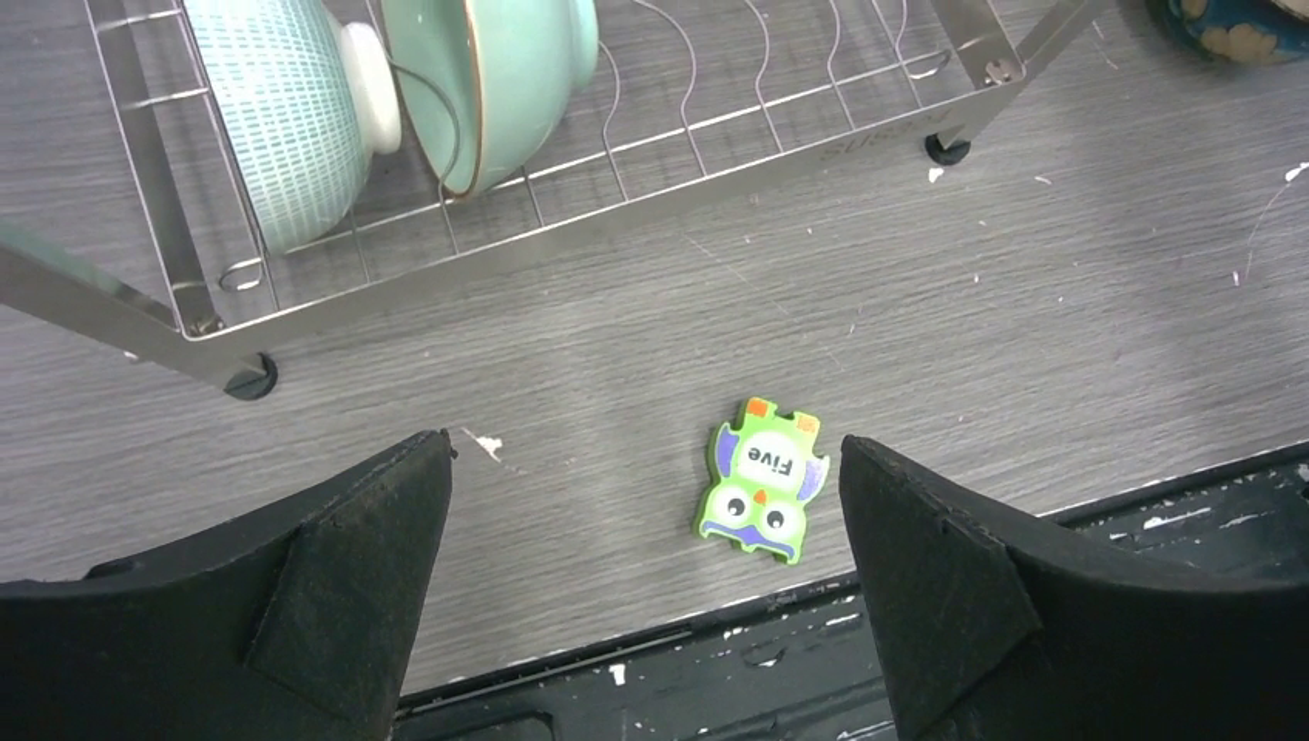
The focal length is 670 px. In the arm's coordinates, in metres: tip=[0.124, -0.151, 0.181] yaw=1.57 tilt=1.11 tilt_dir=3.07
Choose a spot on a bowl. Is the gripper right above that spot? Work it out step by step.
Bowl: at (297, 70)
Going straight down, the gripper lands at: (599, 495)
Error right in the picture ≈ -0.107 m
Error up in the picture ≈ 0.127 m
Picture right, in the arm's axes = (cos(yaw), sin(yaw)) = (cos(1.57), sin(1.57)) = (0.001, 1.000)
Picture up, in the arm's axes = (-sin(yaw), cos(yaw)) = (-1.000, 0.001)
Move = error right · picture right + error up · picture up = -0.107 · (0.001, 1.000) + 0.127 · (-1.000, 0.001) = (-0.127, -0.107) m
Goal = tip + move = (0.124, -0.151) + (-0.127, -0.107) = (-0.003, -0.258) m
Distance to move = √((-0.127)² + (-0.107)²) = 0.166 m
Lined up (within 0.02 m)? 0.166 ≥ 0.02, so no
